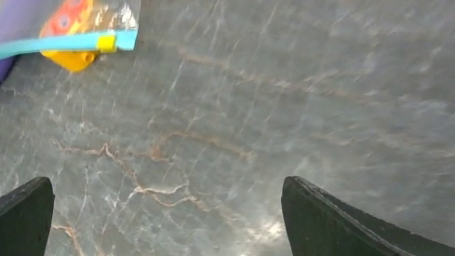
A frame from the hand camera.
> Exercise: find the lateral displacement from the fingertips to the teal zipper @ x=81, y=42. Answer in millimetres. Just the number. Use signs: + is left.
67
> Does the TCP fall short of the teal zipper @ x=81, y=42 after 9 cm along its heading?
Yes.
